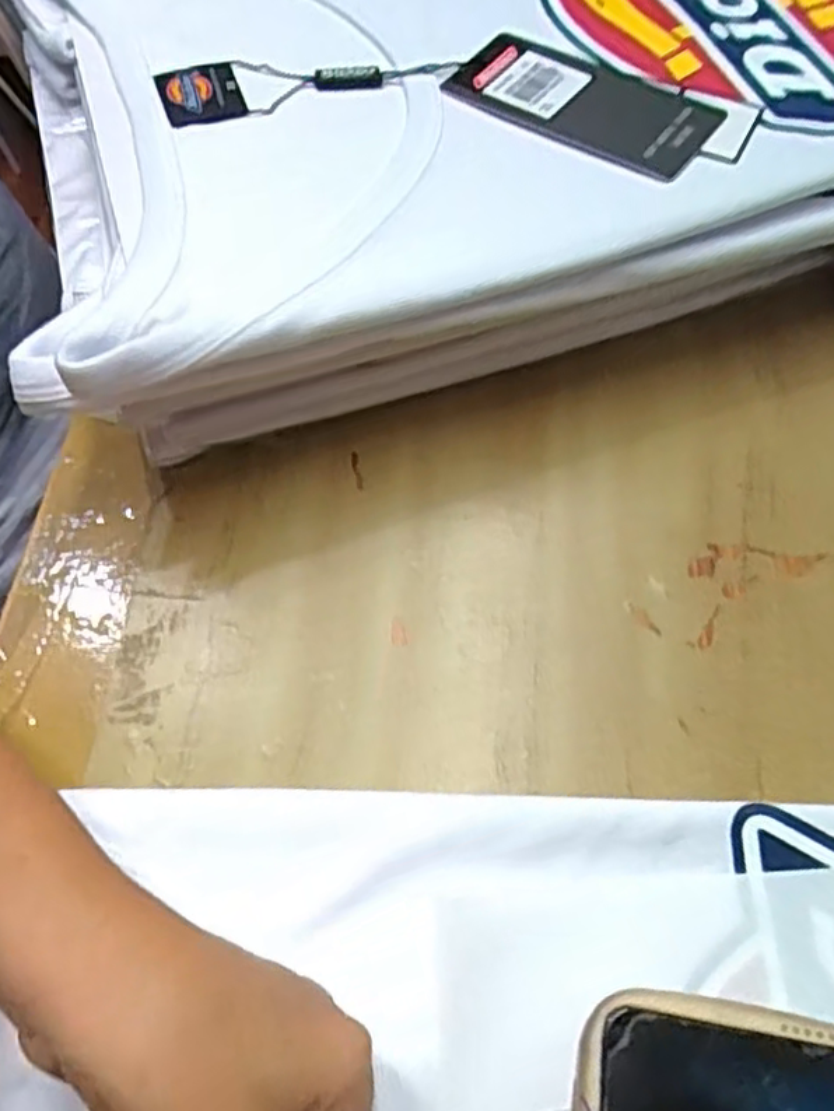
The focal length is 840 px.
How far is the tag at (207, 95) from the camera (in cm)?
34.5
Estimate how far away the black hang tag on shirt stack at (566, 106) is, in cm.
34.3
